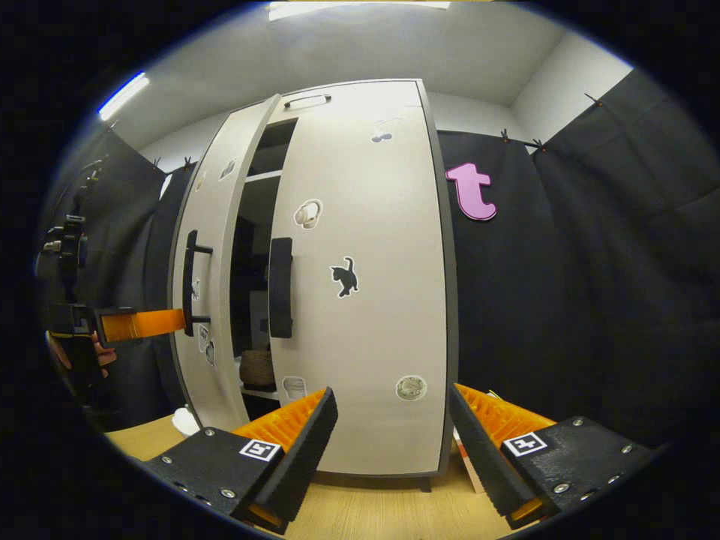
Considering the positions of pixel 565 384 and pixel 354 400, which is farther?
pixel 565 384

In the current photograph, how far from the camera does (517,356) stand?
643mm

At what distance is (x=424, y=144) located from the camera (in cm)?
38.3

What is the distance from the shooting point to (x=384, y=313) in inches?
13.81

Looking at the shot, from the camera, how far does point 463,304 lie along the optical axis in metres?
0.72

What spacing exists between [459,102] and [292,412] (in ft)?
5.81

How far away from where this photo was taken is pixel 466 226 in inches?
29.39

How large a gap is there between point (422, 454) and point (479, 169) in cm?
101.2

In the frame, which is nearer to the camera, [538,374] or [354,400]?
[354,400]

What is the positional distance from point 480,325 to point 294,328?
1.990ft

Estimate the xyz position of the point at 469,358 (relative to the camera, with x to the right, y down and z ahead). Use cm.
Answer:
(35.6, 33.7, 68.6)

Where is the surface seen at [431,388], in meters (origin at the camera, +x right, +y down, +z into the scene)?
(0.109, 0.213, 0.326)

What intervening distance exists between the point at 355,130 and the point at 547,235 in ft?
2.50

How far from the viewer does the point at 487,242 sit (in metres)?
0.72

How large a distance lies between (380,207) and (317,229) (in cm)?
10.9

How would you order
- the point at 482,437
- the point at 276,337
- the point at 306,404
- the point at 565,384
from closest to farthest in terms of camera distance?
the point at 482,437, the point at 306,404, the point at 276,337, the point at 565,384

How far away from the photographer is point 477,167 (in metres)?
0.77

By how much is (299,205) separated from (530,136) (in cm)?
149.9

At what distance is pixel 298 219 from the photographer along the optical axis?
0.39 m

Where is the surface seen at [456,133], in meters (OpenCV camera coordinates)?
(0.390, -0.673, 0.810)

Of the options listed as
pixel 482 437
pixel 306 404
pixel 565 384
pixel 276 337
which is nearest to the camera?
pixel 482 437

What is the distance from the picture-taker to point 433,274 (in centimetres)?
35.0

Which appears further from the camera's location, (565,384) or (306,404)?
(565,384)
